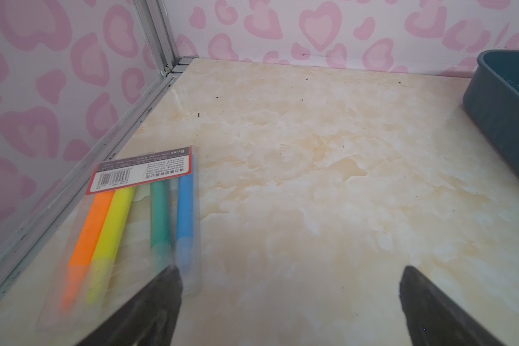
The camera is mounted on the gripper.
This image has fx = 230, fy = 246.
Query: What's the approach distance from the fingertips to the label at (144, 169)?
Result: about 13.4 cm
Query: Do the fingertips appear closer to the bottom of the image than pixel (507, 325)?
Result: no
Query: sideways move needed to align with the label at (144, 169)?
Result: 14.0 cm left
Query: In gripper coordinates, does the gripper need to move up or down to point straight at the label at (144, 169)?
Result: down
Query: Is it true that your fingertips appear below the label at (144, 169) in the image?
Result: yes
